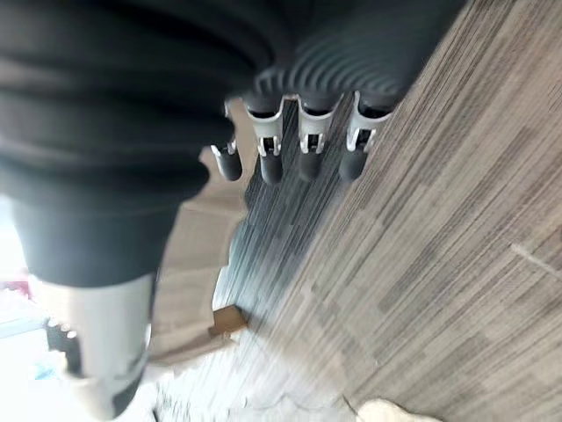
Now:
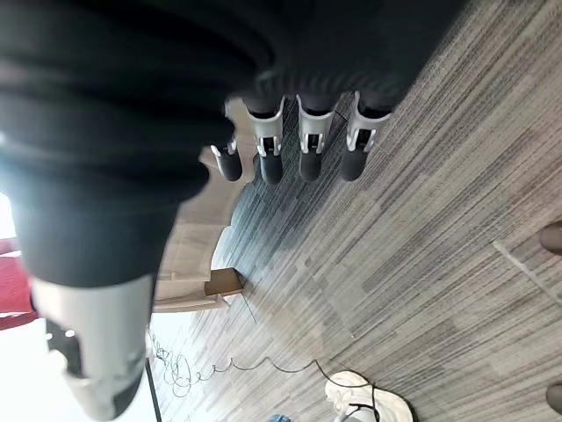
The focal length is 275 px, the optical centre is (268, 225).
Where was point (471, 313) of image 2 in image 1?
[502, 323]
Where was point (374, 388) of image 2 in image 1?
[410, 413]
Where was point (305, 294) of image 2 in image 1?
[317, 323]
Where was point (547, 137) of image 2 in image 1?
[546, 133]
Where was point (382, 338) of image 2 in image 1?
[410, 361]
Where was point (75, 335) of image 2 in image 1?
on the gripper
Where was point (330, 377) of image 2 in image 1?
[358, 411]
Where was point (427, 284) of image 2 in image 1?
[448, 297]
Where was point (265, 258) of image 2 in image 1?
[268, 288]
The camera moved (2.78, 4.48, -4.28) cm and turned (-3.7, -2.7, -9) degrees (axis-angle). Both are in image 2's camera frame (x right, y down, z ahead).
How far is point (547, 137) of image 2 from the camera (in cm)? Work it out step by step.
In image 1: (546, 133)
Lens distortion: small
Without the rotation = (546, 133) rotated by (3.7, 2.7, 9) degrees = (593, 157)
Disparity in x = 593 − 547 = 46 px
Pixels from centre = 593 − 268 = 325 px
Depth = (focal length × move right − pixels from centre × move ahead) ÷ disparity = (275 × 2.78 − 325 × (-4.28)) ÷ 46 = (764.5 − (-1391)) ÷ 46 = 2155.5 ÷ 46 = 46.9 cm
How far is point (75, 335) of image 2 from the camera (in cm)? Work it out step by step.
In image 1: it moves with the camera, so can't triangulate
Depth by eye ≈ 6.5 cm
